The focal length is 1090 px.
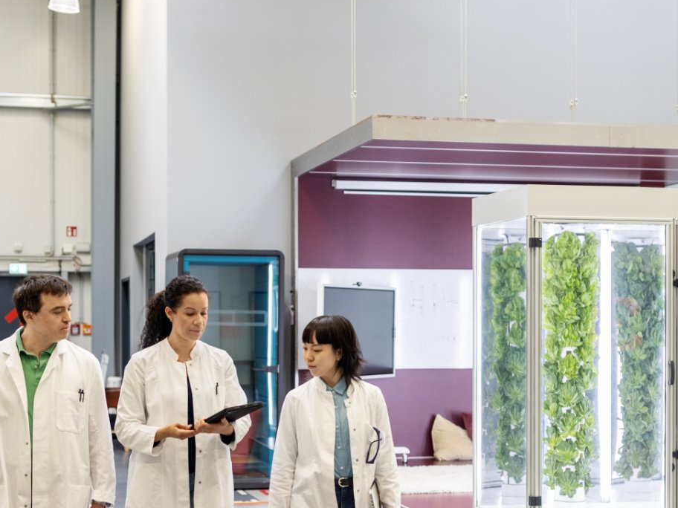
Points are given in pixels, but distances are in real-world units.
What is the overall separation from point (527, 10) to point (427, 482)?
16.3ft

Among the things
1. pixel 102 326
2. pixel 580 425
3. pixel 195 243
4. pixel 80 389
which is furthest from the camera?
pixel 102 326

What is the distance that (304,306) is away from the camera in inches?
408

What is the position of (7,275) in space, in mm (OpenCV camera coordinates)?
(-4550, 293, 14877)

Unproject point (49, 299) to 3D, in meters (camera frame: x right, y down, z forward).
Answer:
(-1.12, 0.18, 4.20)

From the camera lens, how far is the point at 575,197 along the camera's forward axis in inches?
293

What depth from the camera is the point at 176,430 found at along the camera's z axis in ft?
13.2

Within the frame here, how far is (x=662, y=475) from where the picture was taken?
7.48m

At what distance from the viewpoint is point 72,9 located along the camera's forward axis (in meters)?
12.0

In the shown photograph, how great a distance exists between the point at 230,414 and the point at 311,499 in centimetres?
46

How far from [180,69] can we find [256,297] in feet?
7.47

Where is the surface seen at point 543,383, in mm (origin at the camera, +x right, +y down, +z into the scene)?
(1380, 878, 7359)

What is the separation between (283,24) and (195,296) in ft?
22.6

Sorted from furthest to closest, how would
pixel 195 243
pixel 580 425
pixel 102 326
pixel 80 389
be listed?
pixel 102 326 > pixel 195 243 > pixel 580 425 > pixel 80 389

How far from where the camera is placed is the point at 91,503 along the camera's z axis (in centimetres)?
421

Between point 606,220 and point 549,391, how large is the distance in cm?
123

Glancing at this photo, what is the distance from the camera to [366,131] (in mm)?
7973

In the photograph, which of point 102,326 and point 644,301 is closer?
point 644,301

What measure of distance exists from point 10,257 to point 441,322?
692cm

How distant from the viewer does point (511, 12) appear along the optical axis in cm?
1126

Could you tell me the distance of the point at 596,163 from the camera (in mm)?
9461

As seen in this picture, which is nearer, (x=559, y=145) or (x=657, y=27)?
(x=559, y=145)
